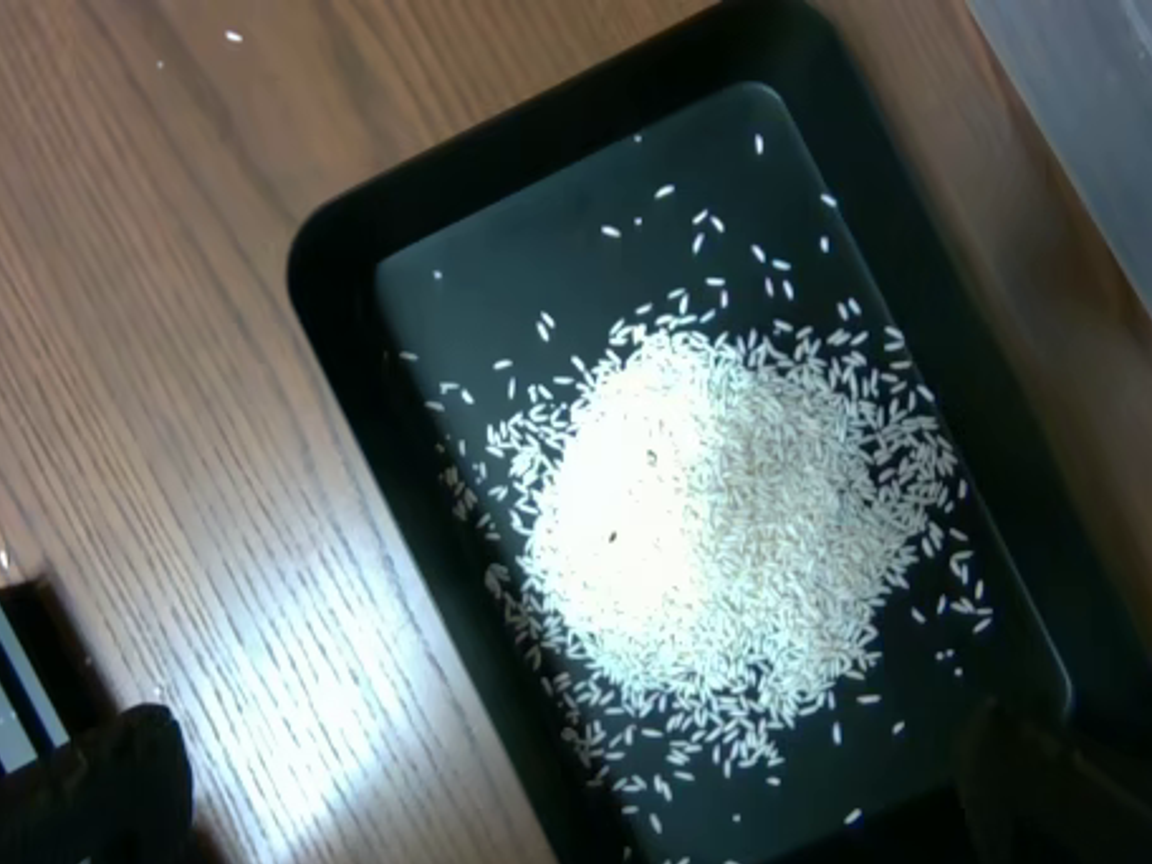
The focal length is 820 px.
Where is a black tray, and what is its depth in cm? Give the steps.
Pixel: (450, 251)
Edges: (457, 643), (1005, 372)
Size in the image = sqrt((1005 - 457)^2 + (643 - 372)^2) = 611 px
Actual size ≈ 19.7 cm
Distance = focal length * actual size / size in the image = 820 * 19.7 / 611 = 26.4 cm
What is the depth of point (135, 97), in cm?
29.8
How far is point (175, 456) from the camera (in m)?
0.296
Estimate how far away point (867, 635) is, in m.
0.279
